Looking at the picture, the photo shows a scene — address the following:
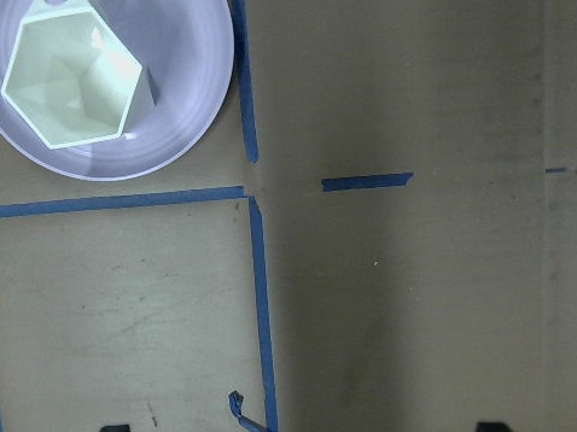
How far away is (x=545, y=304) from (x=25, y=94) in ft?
1.44

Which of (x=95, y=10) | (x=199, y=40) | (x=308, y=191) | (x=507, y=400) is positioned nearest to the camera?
(x=95, y=10)

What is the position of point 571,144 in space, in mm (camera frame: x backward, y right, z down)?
(-464, 230, -58)

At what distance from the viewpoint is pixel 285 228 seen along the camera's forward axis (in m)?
0.46

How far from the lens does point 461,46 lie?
1.471 ft

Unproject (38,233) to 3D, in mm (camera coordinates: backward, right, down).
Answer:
(-454, -207, 14)

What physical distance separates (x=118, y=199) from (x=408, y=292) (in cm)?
25.4

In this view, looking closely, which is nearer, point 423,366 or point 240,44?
point 240,44

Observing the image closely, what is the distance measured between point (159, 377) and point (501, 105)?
36.3 centimetres

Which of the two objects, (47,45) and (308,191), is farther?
(308,191)

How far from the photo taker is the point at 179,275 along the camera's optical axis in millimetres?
465

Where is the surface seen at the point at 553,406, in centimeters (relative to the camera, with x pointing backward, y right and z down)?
(-49.8, 23.3, 16.8)

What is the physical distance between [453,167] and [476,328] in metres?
0.14

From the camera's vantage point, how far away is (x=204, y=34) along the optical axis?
43.0 cm

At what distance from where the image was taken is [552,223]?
1.552 ft

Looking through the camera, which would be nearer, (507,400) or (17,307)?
(17,307)

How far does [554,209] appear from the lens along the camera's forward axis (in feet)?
1.55

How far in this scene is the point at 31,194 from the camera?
449mm

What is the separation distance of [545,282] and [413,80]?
8.05 inches

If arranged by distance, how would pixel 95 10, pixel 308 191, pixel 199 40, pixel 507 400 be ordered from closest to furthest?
pixel 95 10 → pixel 199 40 → pixel 308 191 → pixel 507 400

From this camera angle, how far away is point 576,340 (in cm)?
49.0

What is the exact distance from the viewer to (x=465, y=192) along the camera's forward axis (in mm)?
466

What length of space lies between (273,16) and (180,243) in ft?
0.64
